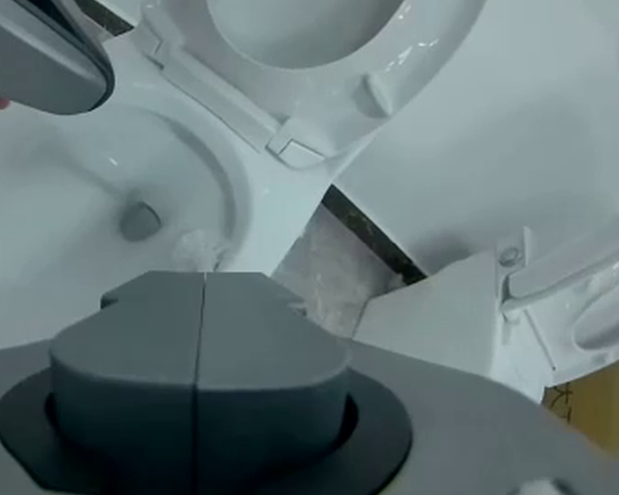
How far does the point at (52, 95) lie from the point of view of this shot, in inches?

2.2

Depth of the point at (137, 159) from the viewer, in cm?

37.3

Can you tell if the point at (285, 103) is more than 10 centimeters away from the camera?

yes

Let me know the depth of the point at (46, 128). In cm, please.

19.4

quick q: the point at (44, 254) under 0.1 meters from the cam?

no

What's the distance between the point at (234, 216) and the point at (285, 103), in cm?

15.8

